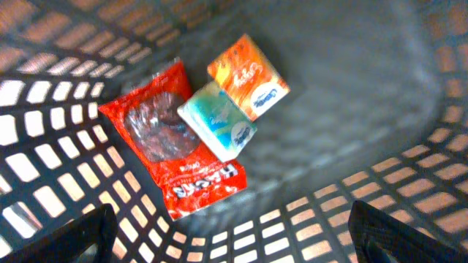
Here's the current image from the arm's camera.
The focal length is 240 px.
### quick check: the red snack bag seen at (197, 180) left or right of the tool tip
left

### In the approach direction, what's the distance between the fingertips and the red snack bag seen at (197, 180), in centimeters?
15

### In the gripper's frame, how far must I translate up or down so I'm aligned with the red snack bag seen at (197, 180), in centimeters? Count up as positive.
-9

